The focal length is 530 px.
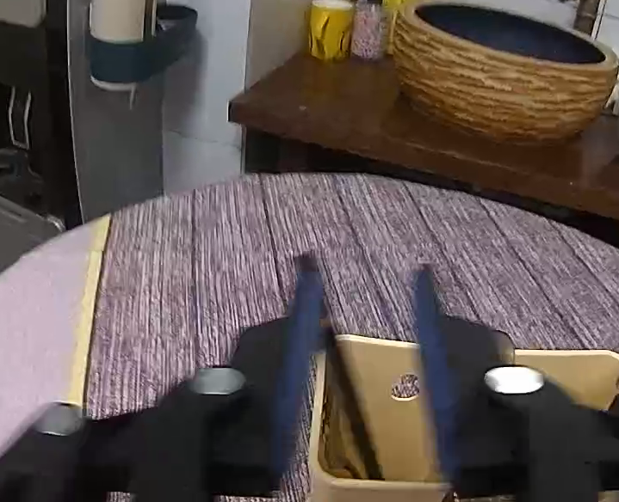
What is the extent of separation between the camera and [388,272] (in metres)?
0.494

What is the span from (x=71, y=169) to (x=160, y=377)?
47.6 cm

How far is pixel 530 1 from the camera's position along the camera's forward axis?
0.928 m

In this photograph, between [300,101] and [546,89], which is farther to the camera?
[300,101]

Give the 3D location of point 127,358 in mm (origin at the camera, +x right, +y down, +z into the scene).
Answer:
(-138, 86, 383)

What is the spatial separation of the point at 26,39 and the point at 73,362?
45.0cm

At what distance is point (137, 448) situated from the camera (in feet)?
0.233

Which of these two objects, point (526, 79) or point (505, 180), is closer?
point (526, 79)

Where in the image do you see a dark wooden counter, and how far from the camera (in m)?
(434, 156), 0.706 m

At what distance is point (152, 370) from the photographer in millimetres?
379

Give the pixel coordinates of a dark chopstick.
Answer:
[352,409]

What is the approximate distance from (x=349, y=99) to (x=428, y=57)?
163mm

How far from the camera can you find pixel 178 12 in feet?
2.400

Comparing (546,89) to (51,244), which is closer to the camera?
(51,244)

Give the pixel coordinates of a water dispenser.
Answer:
[37, 51]

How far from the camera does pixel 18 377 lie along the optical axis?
348 mm

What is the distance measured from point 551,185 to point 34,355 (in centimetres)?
64.7

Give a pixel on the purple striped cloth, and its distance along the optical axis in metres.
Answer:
[210, 258], 0.484 metres

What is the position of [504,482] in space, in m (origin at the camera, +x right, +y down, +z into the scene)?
(0.026, 0.035, 0.068)

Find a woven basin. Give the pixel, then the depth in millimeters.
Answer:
(501, 69), 640 millimeters

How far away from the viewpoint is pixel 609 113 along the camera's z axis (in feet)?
2.936

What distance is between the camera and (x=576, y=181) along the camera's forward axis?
0.666 meters
